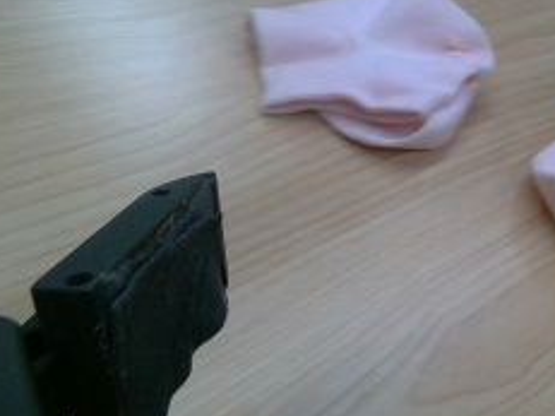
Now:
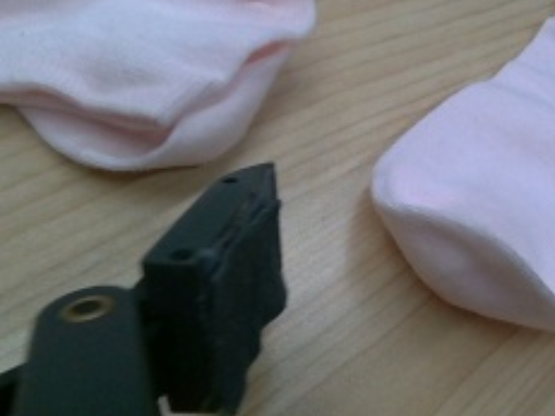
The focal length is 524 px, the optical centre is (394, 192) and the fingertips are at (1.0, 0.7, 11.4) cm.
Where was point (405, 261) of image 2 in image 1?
out of view
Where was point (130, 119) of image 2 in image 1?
[400, 113]
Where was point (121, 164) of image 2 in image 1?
[391, 142]
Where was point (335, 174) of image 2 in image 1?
[511, 161]
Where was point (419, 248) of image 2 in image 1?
out of view
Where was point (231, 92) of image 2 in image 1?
[455, 102]
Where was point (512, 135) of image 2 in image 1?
out of view
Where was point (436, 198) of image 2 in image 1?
out of view
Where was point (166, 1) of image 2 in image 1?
[401, 50]
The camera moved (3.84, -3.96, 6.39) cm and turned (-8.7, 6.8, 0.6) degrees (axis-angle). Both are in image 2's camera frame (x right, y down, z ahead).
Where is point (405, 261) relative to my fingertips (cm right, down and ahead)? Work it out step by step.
In image 1: out of view, so can't triangulate
Depth by eye ~ 13.3 cm
Right of the camera = (x - centre x) * depth / focal length = (405 - 394) * 13.3 / 524 = 0.3 cm
Down from the camera = (y - centre y) * depth / focal length = (261 - 192) * 13.3 / 524 = 1.8 cm
Offset = (right, down, depth) - fingertips = (0.3, 1.8, 13.3) - (1.0, 0.7, 11.4) = (-0.7, 1.1, 1.9) cm
Between the fingers? no
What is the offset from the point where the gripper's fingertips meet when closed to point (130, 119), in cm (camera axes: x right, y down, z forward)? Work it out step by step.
In image 1: (400, 113)
Lens distortion: small
With the camera's turn undone = (400, 113) rotated by (8.7, -6.8, -0.6) degrees = (335, 29)
Shift in x = 335 - 130 = 205 px
Pixels from centre = 335 - 394 = -59 px
Depth = (focal length * move right - pixels from centre * move ahead) / shift = (524 * 3.84 - (-59) * 6.39) / 205 = (2012.16 - (-377.01)) / 205 = 2389.17 / 205 = 11.7 cm
Right of the camera = (x - centre x) * depth / focal length = (130 - 394) * 11.7 / 524 = -5.9 cm
Down from the camera = (y - centre y) * depth / focal length = (119 - 192) * 11.7 / 524 = -1.6 cm
Offset = (right, down, depth) - fingertips = (-5.9, -1.6, 11.7) - (1.0, 0.7, 11.4) = (-6.9, -2.3, 0.3) cm
Between the fingers? no
